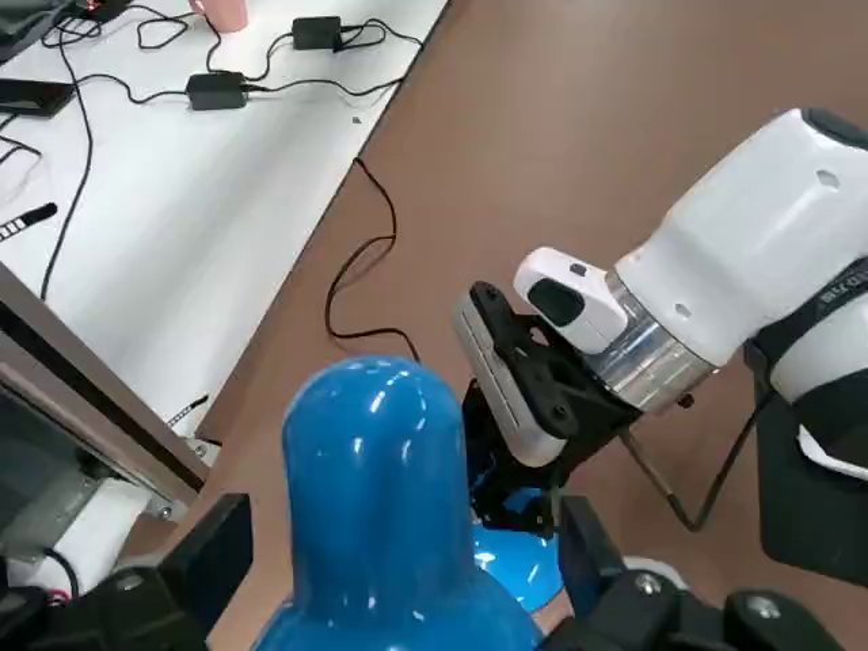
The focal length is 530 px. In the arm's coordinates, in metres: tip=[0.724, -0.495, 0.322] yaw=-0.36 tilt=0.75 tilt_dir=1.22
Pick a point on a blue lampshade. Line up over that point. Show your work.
Blue lampshade: at (380, 475)
Where the gripper would land: (408, 503)
Offset right in the picture ≈ -0.005 m
Offset up in the picture ≈ -0.001 m
Picture right, in the arm's axes = (cos(yaw), sin(yaw)) = (cos(-0.36), sin(-0.36)) = (0.936, -0.352)
Picture up, in the arm's axes = (-sin(yaw), cos(yaw)) = (0.352, 0.936)
Move = offset right * picture right + offset up * picture up = -0.005 * (0.936, -0.352) + (-0.001) * (0.352, 0.936) = (-0.005, 0.001) m
Target = tip + move = (0.724, -0.495) + (-0.005, 0.001) = (0.719, -0.494) m
Distance to move = sqrt((-0.005)^2 + 0.001^2) = 0.005 m
Lined up before moving (within 0.02 m)? 0.005 < 0.02, so yes
